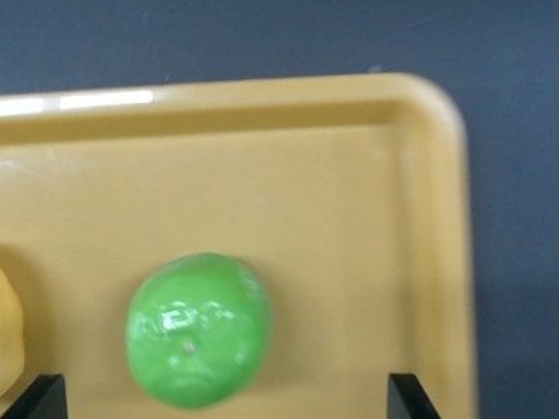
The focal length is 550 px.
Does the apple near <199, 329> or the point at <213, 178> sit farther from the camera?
I think the point at <213, 178>.

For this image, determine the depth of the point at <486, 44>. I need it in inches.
12.8 inches or so.

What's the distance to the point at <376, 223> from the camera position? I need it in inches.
Its depth is about 12.8 inches.

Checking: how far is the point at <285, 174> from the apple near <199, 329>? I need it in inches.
Somewhere around 4.4 inches.

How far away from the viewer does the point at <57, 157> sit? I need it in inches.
Around 12.4 inches.

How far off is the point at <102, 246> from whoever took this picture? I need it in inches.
Around 12.5 inches.

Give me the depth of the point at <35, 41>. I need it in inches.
12.3 inches.

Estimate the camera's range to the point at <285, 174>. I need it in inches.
The point at <285, 174> sits about 12.6 inches away.

